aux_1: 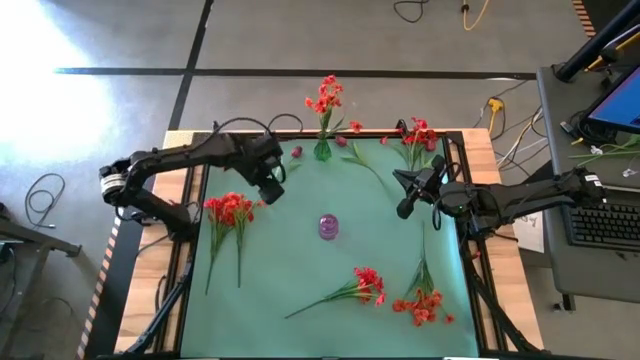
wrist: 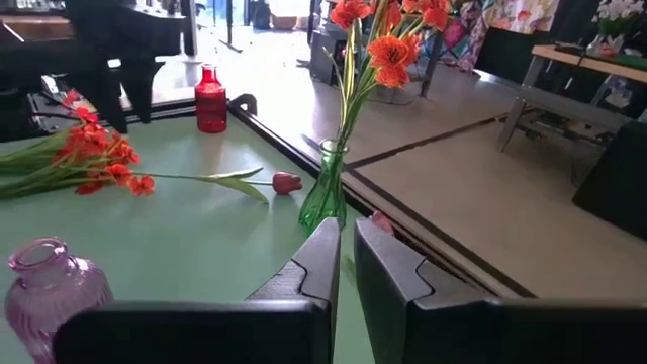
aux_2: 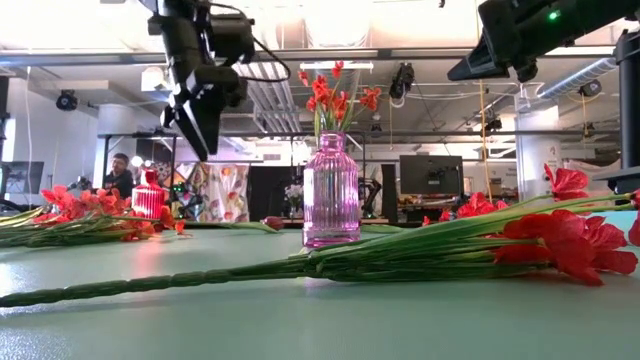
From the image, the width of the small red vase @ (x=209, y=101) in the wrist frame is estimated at 5.7 centimetres.
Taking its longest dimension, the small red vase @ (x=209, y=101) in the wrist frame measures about 13.2 centimetres.
